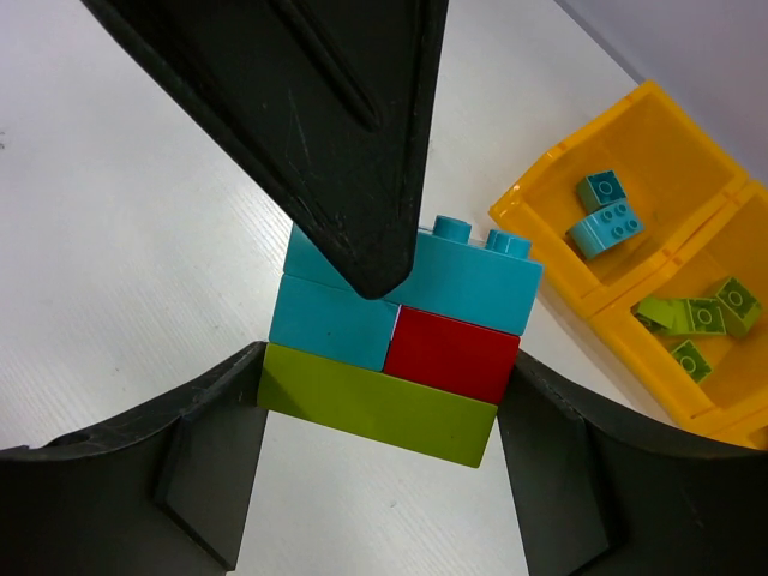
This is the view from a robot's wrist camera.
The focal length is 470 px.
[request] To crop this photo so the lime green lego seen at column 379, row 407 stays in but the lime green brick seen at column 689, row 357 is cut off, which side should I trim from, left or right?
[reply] Right.
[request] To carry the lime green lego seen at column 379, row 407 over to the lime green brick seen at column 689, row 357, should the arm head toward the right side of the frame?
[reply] Yes.
